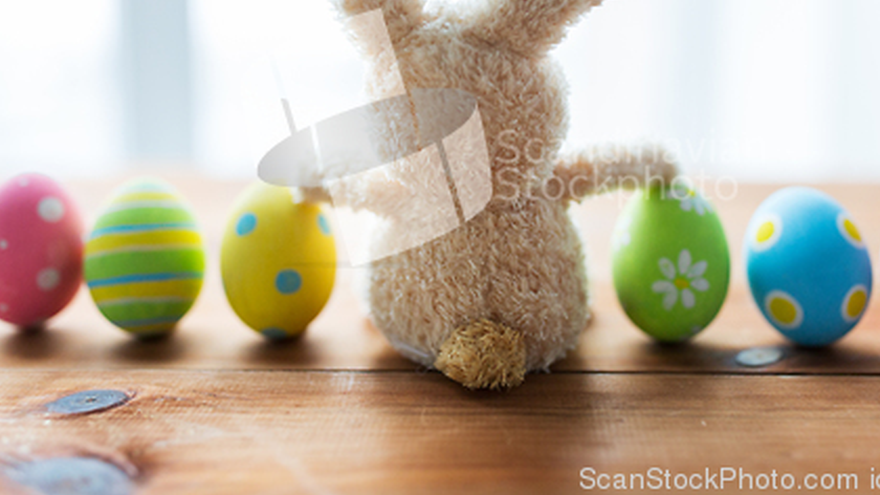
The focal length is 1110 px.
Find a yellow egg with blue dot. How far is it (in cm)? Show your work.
Location: (277, 261)
Endpoints: (273, 187), (283, 338)
Apparent size = √((283 − 273)² + (338 − 187)²) = 151 px
Real size ≈ 5.6 cm
Depth = focal length × real size ÷ apparent size = 1110 × 5.6 ÷ 151 = 41.2 cm
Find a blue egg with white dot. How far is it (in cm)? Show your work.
Location: (807, 267)
Endpoints: (786, 189), (830, 342)
Apparent size = √((830 − 786)² + (342 − 189)²) = 159 px
Real size ≈ 5.7 cm
Depth = focal length × real size ÷ apparent size = 1110 × 5.7 ÷ 159 = 39.8 cm
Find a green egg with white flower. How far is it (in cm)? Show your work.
Location: (671, 263)
Endpoints: (665, 189), (675, 340)
Apparent size = √((675 − 665)² + (340 − 189)²) = 151 px
Real size ≈ 5.5 cm
Depth = focal length × real size ÷ apparent size = 1110 × 5.5 ÷ 151 = 40.4 cm
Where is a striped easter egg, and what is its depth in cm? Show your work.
Location: (145, 259)
Endpoints: (143, 336), (147, 179)
Apparent size = √((147 − 143)² + (336 − 179)²) = 157 px
Real size ≈ 5.9 cm
Depth = focal length × real size ÷ apparent size = 1110 × 5.9 ÷ 157 = 41.7 cm
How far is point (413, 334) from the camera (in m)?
0.384
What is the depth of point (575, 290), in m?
0.392
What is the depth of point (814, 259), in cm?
39.4
